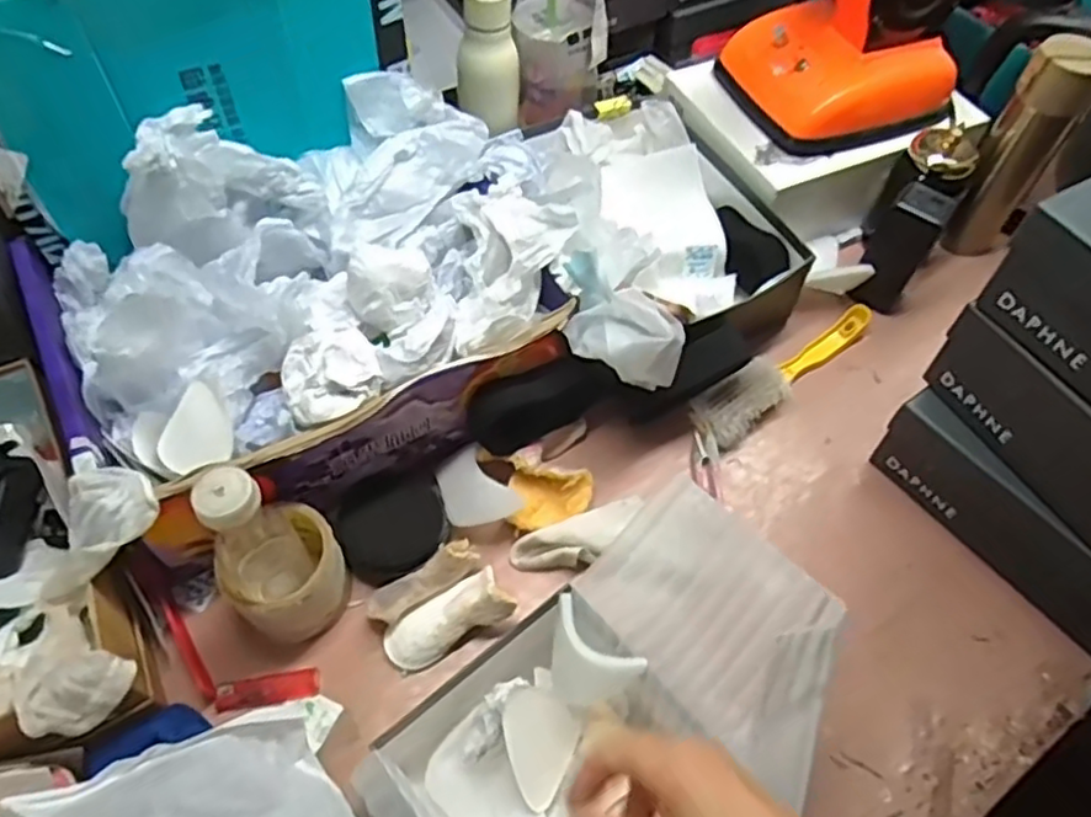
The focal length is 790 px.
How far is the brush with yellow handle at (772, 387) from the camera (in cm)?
79.1
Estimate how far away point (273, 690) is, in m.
0.610
